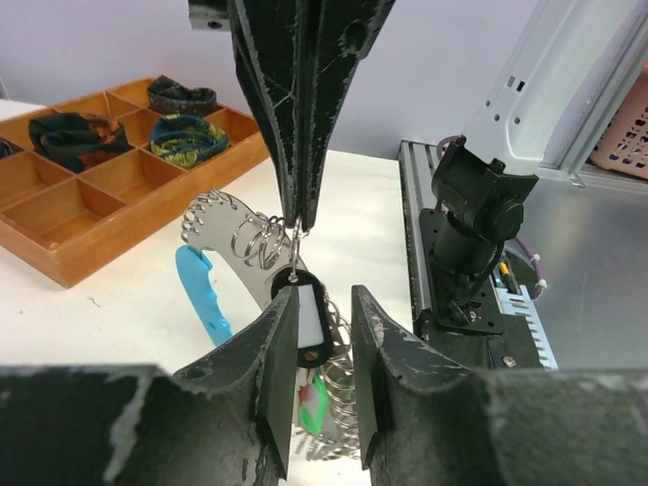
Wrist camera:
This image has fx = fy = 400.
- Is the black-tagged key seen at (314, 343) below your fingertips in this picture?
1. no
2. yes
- 2. yes
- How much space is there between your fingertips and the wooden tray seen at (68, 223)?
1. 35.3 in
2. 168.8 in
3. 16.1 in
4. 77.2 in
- 3. 16.1 in
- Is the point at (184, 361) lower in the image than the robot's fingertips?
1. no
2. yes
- 2. yes
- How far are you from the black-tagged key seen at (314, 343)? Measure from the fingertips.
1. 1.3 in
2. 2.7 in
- 1. 1.3 in
